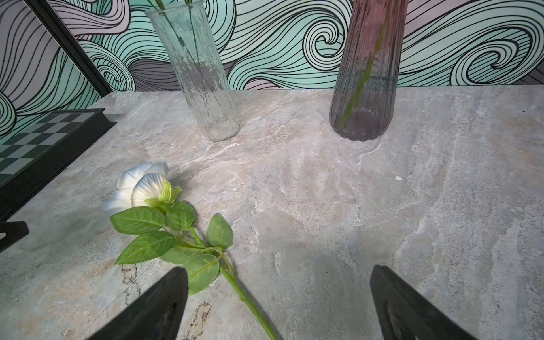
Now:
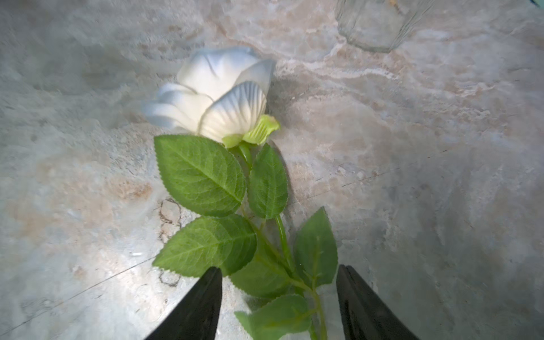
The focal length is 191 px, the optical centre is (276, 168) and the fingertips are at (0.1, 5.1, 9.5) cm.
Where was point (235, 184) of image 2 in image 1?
[157, 219]
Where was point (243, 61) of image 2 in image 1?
[146, 167]
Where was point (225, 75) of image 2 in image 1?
[138, 175]
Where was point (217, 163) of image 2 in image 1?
[145, 214]
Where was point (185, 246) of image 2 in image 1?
[131, 251]
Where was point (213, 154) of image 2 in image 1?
[142, 211]
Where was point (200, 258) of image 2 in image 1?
[141, 253]
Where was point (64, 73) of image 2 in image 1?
[52, 234]
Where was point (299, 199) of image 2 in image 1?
[204, 217]
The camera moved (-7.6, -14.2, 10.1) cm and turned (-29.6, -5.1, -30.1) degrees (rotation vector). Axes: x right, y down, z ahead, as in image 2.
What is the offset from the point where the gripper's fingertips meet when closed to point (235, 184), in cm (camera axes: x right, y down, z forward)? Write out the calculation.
Match in image 1: (157, 219)
Lens distortion: small
Corrected for the turn = (157, 219) rotated by (29.6, 5.1, 30.1) degrees = (187, 57)
Shift in y = 57 - 184 = -127 px
Pixels from centre = 57 - 168 = -111 px
Depth = (focal length * move down - pixels from centre * move ahead) / shift = (191 * (-14.2) - (-111) * 10.1) / (-127) = (-2712.2 - (-1121.1)) / (-127) = -1591.1 / (-127) = 12.5 cm
Right of the camera = (x - centre x) * depth / focal length = (235 - 276) * 12.5 / 191 = -2.7 cm
Down from the camera = (y - centre y) * depth / focal length = (184 - 168) * 12.5 / 191 = 1.0 cm
Offset = (right, down, depth) - fingertips = (-2.7, 1.0, 12.5) - (0.1, 5.1, 9.5) = (-2.8, -4.1, 3.0) cm
Between the fingers? no
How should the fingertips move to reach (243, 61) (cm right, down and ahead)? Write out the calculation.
Match in image 1: (146, 167)
Lens distortion: small, but non-square pixels can throw off triangulation
Depth by eye ~ 12.0 cm
Right of the camera ~ -2.1 cm
Down from the camera ~ -6.3 cm
Offset = (right, down, depth) - fingertips = (-2.1, -6.3, 12.0) - (0.1, 5.1, 9.5) = (-2.2, -11.4, 2.5) cm
Between the fingers? no
